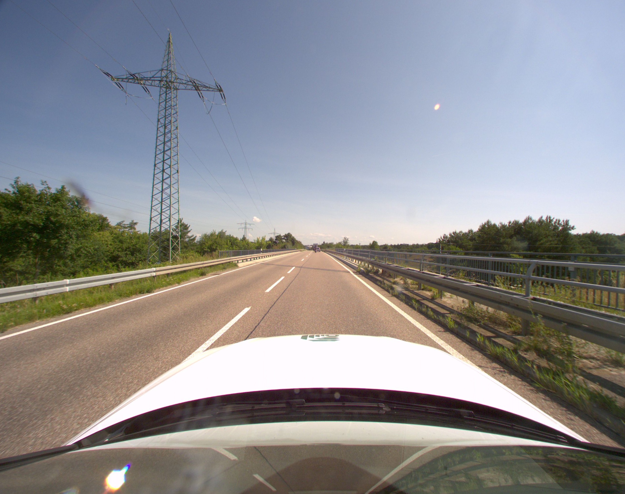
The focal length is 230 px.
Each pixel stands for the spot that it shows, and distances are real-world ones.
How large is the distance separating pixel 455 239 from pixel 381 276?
6676cm

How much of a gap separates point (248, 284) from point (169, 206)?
33726 mm

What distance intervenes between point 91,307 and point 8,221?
9358mm

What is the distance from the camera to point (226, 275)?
13494 millimetres

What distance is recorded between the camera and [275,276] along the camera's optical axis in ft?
42.1

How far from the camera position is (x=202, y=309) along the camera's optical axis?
608cm

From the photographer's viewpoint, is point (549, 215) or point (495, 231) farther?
point (549, 215)

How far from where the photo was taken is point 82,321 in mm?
5256

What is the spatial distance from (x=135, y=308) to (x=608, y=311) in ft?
35.5

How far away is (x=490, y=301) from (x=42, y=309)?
30.5 ft

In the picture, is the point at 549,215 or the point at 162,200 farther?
the point at 549,215

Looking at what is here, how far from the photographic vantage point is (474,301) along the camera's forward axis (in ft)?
14.6

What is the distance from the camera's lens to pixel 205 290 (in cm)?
887

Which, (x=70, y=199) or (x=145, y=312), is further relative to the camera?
(x=70, y=199)

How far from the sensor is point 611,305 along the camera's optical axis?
5067 mm

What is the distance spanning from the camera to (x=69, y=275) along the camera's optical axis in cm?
3158

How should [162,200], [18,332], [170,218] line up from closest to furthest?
1. [18,332]
2. [170,218]
3. [162,200]

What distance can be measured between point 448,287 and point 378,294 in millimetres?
2528

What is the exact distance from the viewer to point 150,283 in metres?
9.28

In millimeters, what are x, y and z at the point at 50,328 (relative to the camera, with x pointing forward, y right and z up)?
(4774, -5438, -1665)

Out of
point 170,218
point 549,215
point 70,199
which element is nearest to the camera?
point 70,199

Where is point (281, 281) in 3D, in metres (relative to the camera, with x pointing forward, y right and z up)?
(11.00, -1.64, -1.66)

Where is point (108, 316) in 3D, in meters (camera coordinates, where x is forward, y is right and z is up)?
(5.56, -4.96, -1.67)
